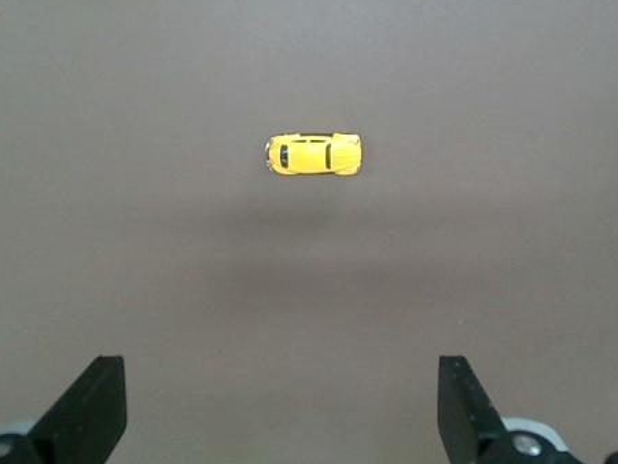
How distant is the yellow beetle car from the gripper fingertips? Tell me briefly.

The gap from the gripper tips to the yellow beetle car is around 0.444 meters.

